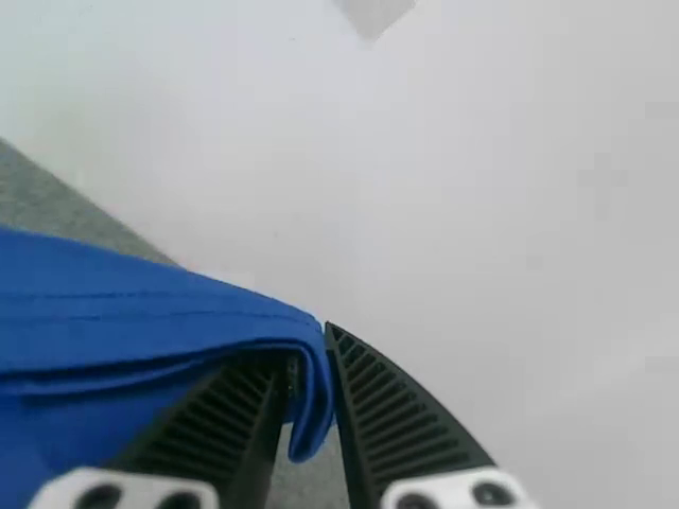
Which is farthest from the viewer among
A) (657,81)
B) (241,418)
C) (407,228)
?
(407,228)

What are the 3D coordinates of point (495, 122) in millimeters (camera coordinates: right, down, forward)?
(153, -122, 461)

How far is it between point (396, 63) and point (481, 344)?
1.133 ft

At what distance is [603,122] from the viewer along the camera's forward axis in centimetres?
44.4

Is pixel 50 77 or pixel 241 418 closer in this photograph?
pixel 241 418

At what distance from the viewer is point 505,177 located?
19.01 inches

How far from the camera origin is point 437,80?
452 millimetres

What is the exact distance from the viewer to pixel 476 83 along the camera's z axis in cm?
44.8

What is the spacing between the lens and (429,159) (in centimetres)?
49.0

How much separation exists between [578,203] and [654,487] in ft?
1.072

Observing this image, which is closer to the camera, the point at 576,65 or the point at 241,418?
the point at 241,418

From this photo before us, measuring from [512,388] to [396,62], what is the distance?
0.428 m

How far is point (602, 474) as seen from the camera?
0.555m

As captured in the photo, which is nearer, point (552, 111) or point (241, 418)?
point (241, 418)

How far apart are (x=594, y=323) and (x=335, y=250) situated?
306mm

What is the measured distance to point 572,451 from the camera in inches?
22.46

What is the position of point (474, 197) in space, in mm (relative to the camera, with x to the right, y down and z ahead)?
(143, -54, 497)

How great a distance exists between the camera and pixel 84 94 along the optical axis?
494mm

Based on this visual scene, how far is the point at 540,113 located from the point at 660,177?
0.430 feet

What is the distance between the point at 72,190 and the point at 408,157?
0.371m

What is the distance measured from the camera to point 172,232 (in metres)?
0.565

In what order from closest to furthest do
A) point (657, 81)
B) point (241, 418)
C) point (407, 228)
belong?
1. point (241, 418)
2. point (657, 81)
3. point (407, 228)

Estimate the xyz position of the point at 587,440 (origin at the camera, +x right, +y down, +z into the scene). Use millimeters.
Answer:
(294, 223, 565)
